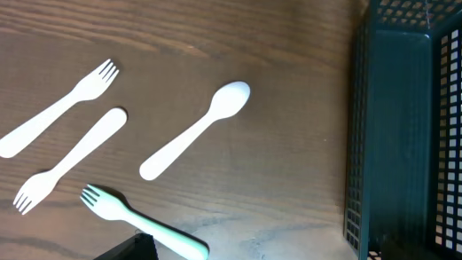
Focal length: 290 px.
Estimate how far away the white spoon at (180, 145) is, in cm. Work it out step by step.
Actual size ~ 15.9 cm
Edge pixels: (146, 179), (245, 83)
Size in pixels = sqrt((245 - 146)**2 + (179 - 83)**2) = 138 px
Distance from the camera = focal length * actual size / size in pixels = 290 * 15.9 / 138 = 33.4 cm
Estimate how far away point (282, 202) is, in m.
0.339
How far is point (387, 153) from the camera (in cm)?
34.7
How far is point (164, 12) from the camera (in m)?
0.339
